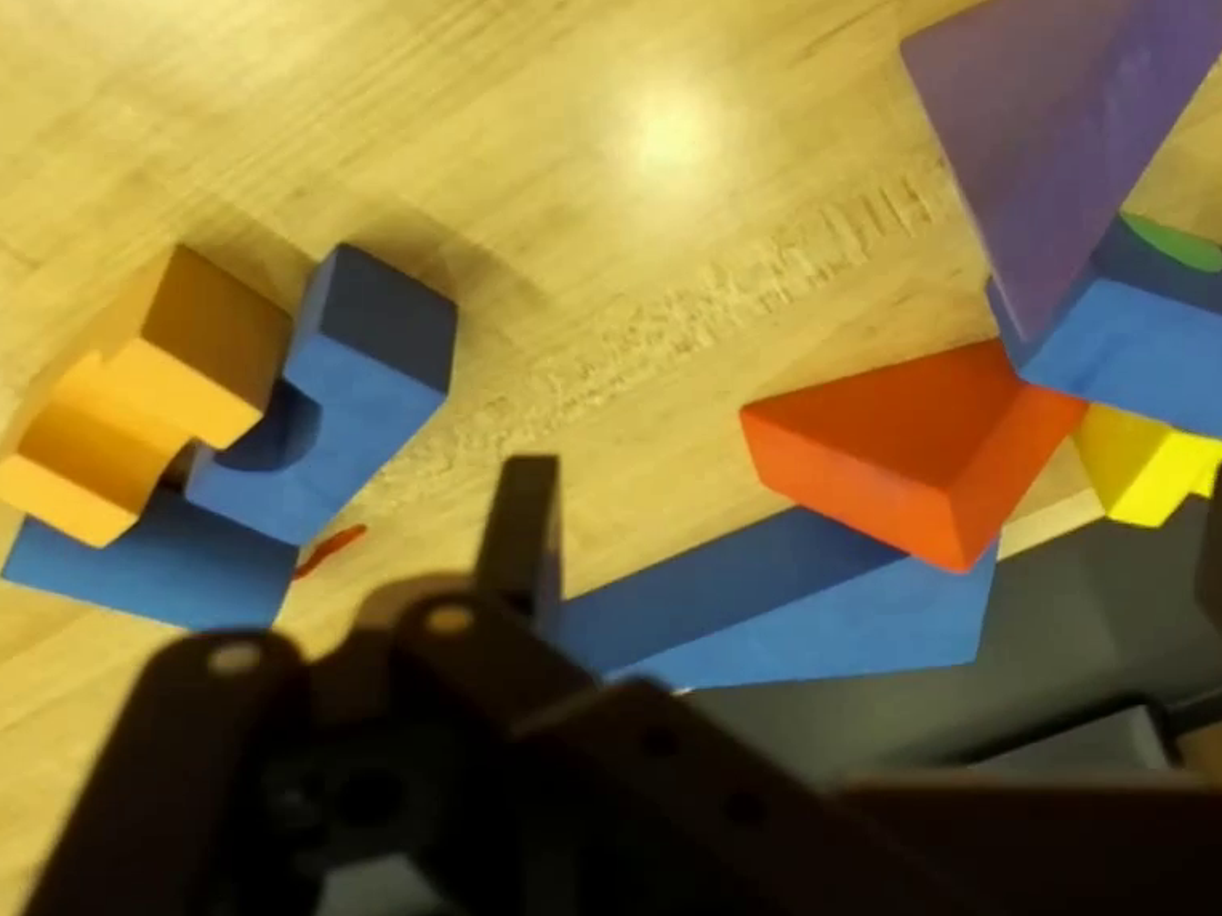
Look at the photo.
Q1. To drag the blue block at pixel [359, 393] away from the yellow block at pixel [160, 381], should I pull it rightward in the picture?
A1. yes

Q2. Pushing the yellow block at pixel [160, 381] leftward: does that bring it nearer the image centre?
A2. no

